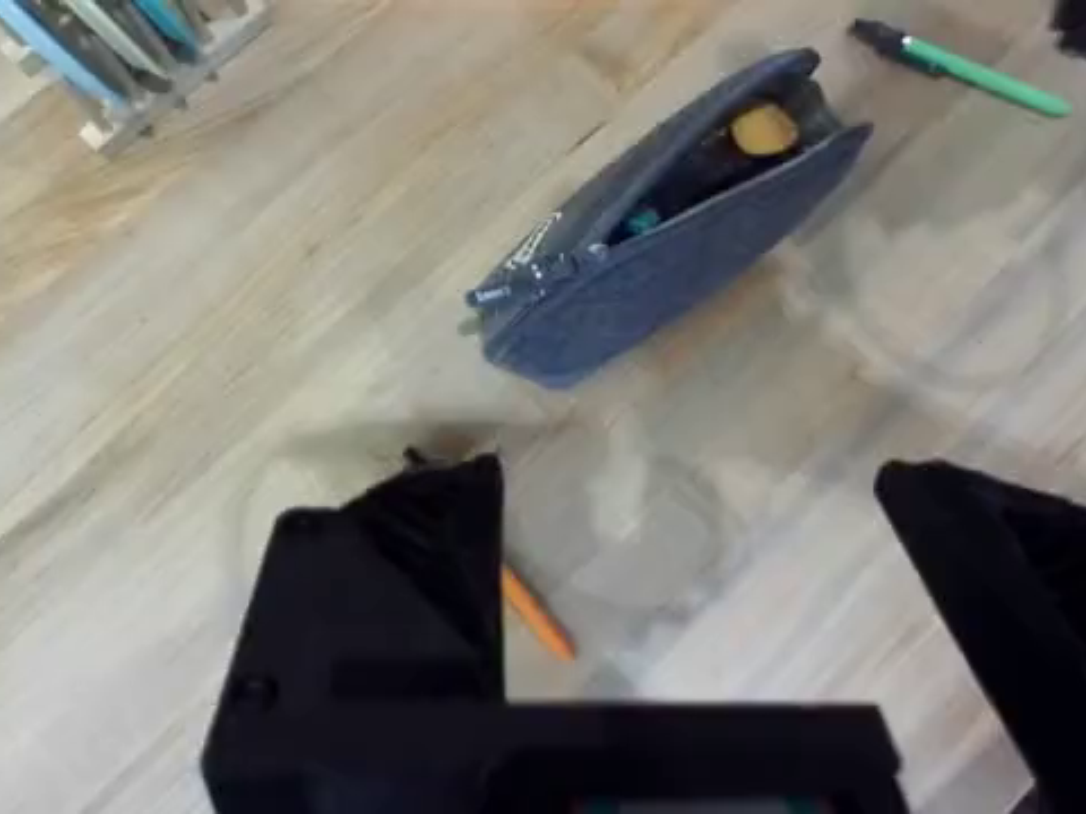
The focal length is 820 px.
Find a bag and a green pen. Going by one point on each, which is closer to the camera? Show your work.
Bag: pixel (605, 274), depth ≈ 39.2 cm
Green pen: pixel (906, 48), depth ≈ 50.6 cm
Comparison: 39.2 < 50.6
Answer: bag
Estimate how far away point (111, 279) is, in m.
0.462
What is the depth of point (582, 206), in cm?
41.1
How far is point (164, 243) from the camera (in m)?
0.466
